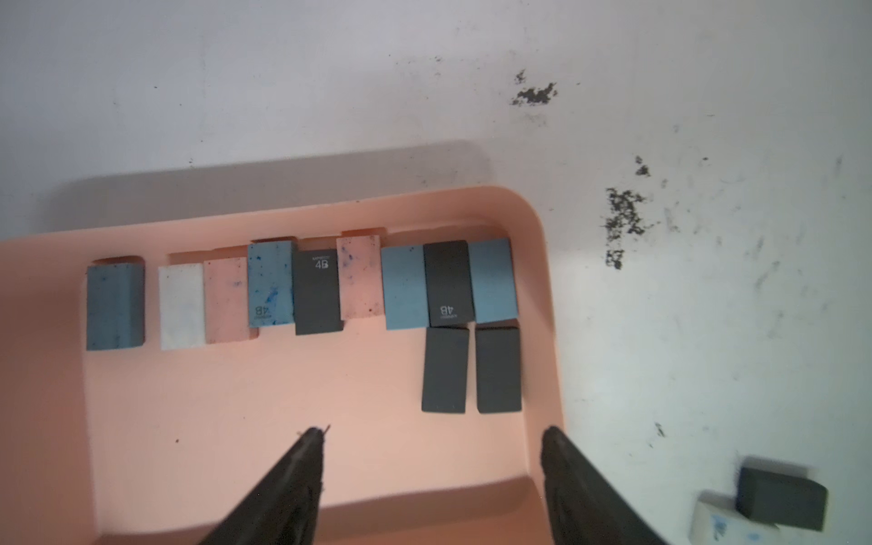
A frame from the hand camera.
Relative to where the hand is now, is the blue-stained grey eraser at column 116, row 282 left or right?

Left!

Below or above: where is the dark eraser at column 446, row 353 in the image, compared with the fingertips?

The dark eraser at column 446, row 353 appears above the fingertips in the image.

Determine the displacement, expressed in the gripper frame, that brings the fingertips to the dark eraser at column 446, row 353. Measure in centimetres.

In the end effector's own frame, reaching the dark eraser at column 446, row 353 takes a move of 0.6 cm to the right, 2.9 cm down and 7.3 cm forward.

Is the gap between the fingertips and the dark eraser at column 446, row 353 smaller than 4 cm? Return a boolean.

false

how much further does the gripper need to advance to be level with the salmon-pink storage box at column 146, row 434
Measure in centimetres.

Approx. 5.4 cm.

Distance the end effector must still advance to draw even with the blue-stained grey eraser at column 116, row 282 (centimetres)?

8.4 cm along the approach axis.

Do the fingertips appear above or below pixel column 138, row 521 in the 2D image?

The fingertips appear above pixel column 138, row 521 in the 2D image.

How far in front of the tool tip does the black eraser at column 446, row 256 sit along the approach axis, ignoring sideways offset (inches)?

3.8 in.

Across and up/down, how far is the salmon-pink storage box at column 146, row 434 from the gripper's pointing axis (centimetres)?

Move 16.6 cm to the left and 7.0 cm down.

